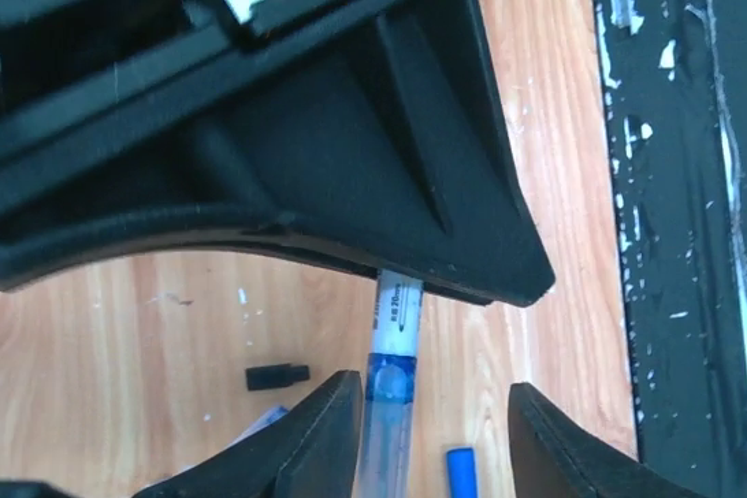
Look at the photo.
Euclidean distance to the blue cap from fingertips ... 17.6 centimeters.
